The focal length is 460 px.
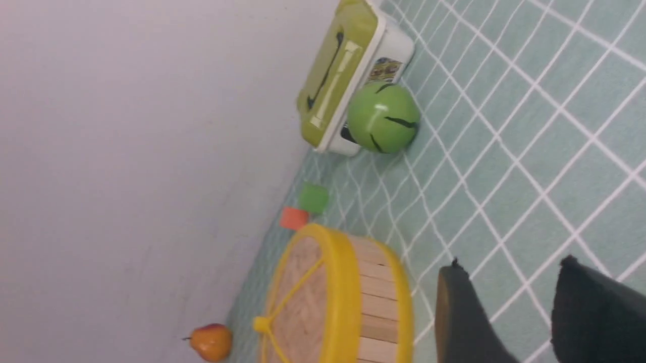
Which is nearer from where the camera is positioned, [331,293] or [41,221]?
[331,293]

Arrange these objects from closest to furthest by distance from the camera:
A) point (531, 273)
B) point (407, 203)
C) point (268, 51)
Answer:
point (531, 273)
point (407, 203)
point (268, 51)

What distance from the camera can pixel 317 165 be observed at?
81.4 cm

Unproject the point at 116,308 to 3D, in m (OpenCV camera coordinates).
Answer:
(-0.524, 0.287, 1.115)

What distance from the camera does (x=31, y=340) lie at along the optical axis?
113.2 centimetres

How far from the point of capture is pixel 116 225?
3.203ft

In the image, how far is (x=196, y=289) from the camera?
1123 mm

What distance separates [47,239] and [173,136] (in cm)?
37.4

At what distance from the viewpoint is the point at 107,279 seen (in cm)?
105.9

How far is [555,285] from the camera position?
287 mm

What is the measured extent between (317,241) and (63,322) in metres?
0.948

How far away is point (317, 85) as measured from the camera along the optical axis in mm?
625

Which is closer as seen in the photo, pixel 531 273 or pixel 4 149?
pixel 531 273

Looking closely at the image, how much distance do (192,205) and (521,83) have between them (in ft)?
2.502

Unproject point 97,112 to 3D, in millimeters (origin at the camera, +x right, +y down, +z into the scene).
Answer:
(-423, -139, 829)

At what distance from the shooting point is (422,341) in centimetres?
40.0

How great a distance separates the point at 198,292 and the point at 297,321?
0.766m

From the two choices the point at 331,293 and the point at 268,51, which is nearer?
the point at 331,293

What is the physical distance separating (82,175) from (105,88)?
0.648 ft

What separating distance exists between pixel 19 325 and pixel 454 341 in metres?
1.310

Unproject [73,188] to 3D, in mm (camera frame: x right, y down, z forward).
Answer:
(-512, -3, 910)

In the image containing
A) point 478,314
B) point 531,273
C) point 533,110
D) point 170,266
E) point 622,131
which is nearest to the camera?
point 478,314

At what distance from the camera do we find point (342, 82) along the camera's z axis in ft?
1.892
